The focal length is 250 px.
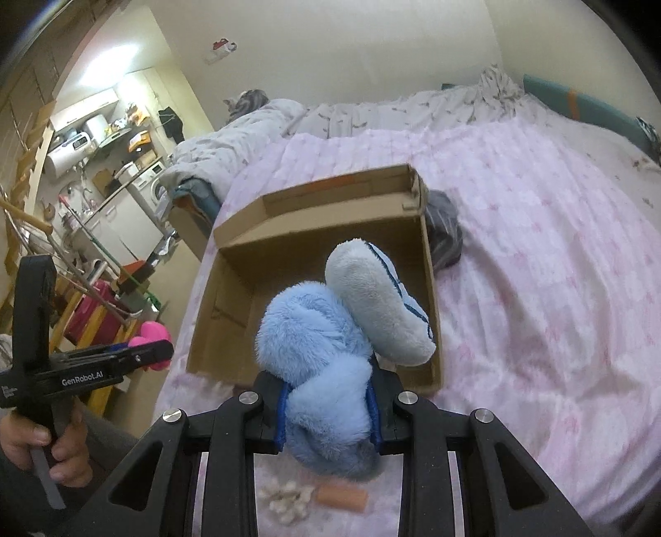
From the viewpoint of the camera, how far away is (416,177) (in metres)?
0.31

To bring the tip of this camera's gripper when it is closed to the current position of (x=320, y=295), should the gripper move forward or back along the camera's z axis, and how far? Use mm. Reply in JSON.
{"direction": "back", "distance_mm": 28}

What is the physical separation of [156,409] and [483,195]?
73.1cm

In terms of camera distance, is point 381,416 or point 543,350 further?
point 543,350

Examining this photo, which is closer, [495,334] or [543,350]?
[543,350]

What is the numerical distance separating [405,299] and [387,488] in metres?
0.22

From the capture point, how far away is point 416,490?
1.64 inches

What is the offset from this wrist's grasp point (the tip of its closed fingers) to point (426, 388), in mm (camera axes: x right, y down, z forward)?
(76, 43, 50)

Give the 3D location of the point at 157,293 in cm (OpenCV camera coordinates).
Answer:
(-134.7, 5.4, 167.3)

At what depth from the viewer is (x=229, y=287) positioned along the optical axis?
35.6 cm

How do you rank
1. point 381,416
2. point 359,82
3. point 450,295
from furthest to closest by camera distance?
point 359,82 → point 450,295 → point 381,416

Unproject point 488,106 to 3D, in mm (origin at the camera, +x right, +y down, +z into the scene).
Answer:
(772, -867, 806)

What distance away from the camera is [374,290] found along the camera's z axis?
93 mm

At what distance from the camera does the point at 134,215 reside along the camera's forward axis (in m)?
2.02

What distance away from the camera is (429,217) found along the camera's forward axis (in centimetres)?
31.9

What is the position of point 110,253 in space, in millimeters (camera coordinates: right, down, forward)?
(-2088, -322, 1758)

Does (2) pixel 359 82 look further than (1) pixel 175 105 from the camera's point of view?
No

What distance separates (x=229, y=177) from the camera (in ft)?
2.10

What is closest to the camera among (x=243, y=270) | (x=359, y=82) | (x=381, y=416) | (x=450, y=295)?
(x=381, y=416)

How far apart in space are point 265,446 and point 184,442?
0.084ft

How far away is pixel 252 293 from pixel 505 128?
0.93m

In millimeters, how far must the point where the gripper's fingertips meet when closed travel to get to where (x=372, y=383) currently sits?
45

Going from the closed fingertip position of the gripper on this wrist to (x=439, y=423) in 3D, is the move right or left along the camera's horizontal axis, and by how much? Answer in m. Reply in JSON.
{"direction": "right", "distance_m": 0.032}

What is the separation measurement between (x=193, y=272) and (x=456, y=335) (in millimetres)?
1775

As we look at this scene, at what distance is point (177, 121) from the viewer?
230.2 cm

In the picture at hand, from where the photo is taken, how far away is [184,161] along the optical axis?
631mm

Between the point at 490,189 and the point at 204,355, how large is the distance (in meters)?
0.58
